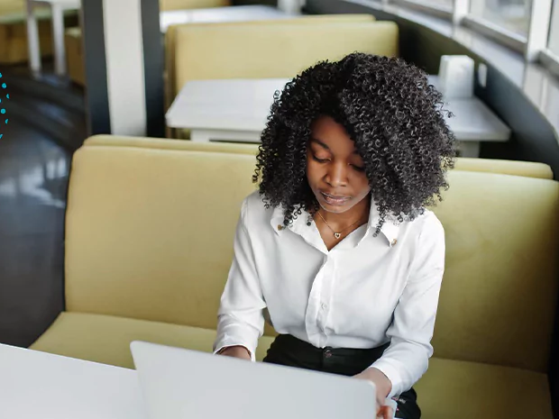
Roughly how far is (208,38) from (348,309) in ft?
7.57

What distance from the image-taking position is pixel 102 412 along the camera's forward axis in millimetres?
923

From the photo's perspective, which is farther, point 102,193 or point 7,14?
point 7,14

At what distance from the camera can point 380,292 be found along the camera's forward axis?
4.19ft

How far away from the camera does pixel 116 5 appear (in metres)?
2.58

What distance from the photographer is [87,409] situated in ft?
3.04

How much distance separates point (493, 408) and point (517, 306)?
228mm

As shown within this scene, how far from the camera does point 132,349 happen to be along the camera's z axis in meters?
0.80

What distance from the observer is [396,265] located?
1.26 m

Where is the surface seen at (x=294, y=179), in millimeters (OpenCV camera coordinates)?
(25, -51, 1208)

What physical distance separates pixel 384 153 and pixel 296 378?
0.48m

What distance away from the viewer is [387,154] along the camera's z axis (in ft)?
3.66

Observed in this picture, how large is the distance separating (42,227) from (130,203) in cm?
180

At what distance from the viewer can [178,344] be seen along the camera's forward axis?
5.51 ft

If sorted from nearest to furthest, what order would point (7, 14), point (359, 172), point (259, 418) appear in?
point (259, 418)
point (359, 172)
point (7, 14)

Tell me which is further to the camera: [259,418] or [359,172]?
[359,172]

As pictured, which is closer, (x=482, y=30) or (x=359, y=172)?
(x=359, y=172)

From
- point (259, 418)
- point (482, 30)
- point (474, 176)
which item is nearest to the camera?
point (259, 418)

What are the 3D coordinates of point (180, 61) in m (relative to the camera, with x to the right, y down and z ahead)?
(-0.47, -0.70, 3.31)

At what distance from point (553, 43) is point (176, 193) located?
5.09 ft

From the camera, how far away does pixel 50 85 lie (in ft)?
20.6

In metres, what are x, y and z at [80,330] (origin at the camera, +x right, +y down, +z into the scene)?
(-0.49, 0.30, 1.72)

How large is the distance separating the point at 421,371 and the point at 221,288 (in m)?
0.62
